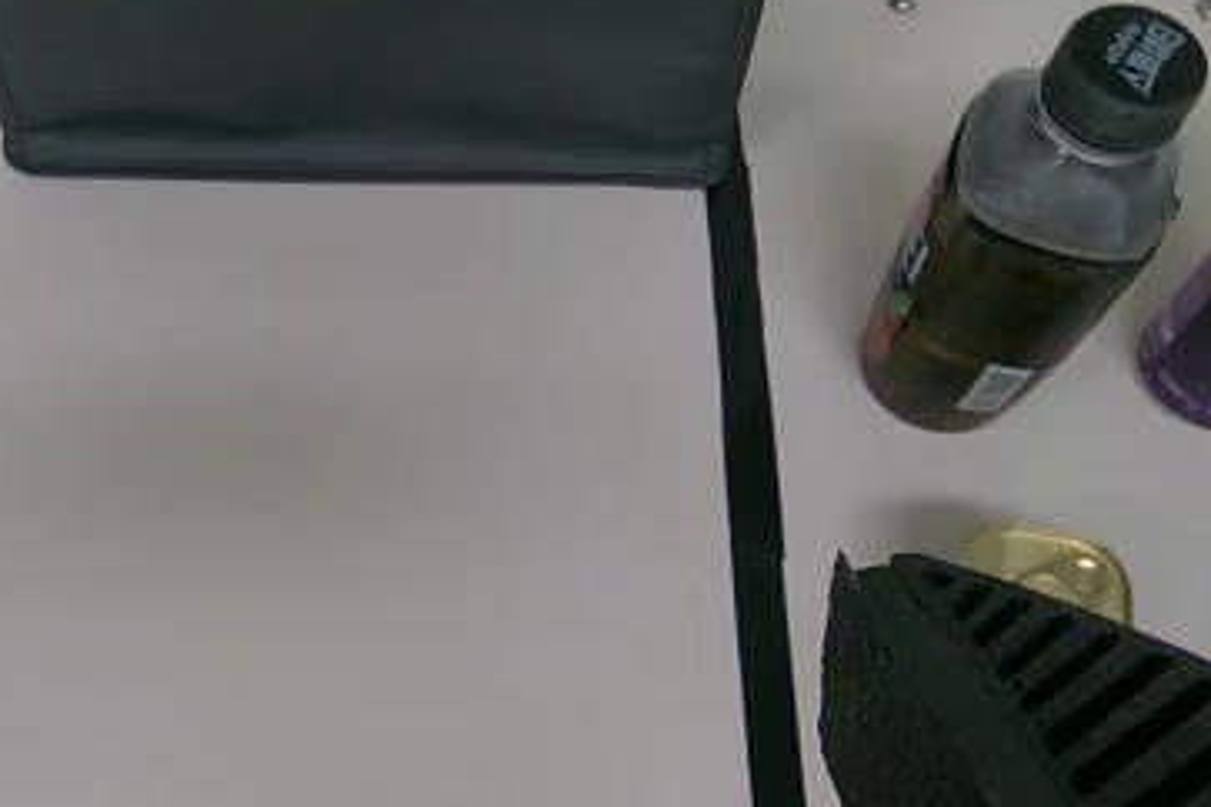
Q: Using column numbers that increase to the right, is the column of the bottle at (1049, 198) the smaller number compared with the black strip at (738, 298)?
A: No
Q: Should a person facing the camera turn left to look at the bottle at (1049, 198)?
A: Yes
